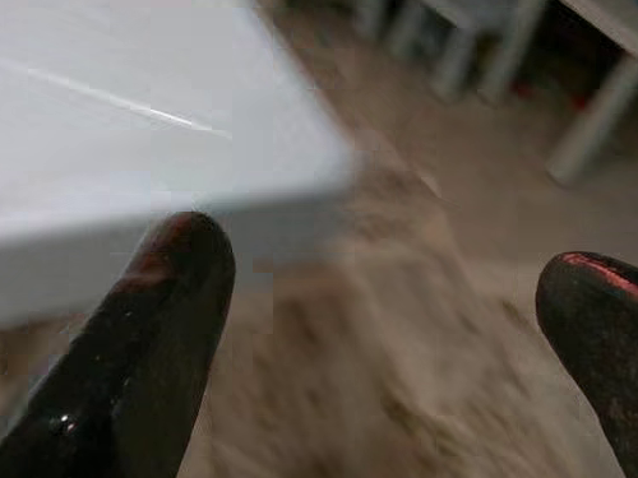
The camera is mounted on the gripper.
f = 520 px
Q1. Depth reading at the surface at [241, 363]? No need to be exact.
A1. around 92 cm

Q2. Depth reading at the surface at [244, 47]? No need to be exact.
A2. around 27 cm

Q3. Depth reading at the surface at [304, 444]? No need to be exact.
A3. around 85 cm

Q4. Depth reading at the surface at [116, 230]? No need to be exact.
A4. around 17 cm

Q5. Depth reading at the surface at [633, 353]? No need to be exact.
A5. around 7 cm

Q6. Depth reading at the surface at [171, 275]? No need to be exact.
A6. around 8 cm

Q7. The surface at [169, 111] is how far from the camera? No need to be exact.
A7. around 22 cm

